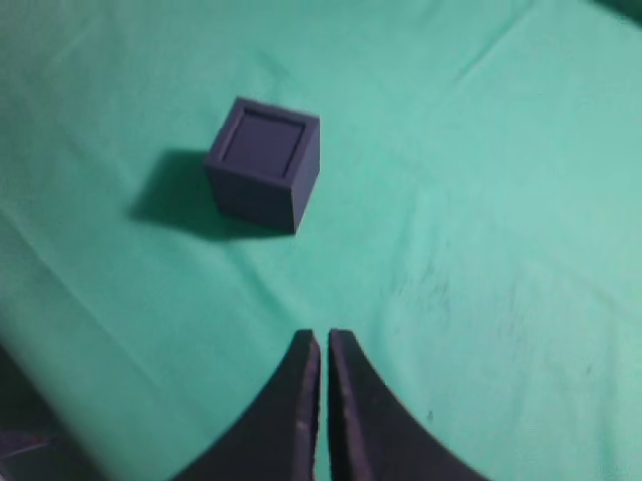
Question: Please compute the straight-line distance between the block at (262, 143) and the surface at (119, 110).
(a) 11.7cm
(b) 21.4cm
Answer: (b) 21.4cm

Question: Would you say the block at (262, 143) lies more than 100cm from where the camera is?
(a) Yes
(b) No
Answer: (b) No

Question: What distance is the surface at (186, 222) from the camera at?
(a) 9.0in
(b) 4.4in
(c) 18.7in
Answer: (c) 18.7in

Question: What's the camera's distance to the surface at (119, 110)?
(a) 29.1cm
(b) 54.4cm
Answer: (b) 54.4cm

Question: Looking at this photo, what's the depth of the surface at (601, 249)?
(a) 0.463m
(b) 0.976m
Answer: (a) 0.463m

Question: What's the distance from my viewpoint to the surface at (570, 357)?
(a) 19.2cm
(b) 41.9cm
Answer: (b) 41.9cm

